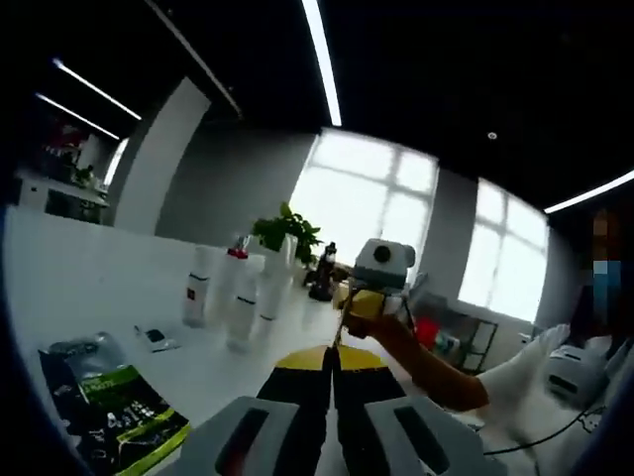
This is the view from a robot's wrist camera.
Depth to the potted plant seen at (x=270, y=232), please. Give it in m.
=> 0.963 metres
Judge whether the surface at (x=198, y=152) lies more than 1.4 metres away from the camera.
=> yes
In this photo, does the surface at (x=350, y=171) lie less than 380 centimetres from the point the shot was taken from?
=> yes
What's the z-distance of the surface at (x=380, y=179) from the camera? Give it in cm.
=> 243.8 centimetres
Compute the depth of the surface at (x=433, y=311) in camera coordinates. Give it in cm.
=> 214.2 centimetres
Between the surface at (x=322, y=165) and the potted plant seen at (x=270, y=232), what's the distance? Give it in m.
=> 1.817 metres
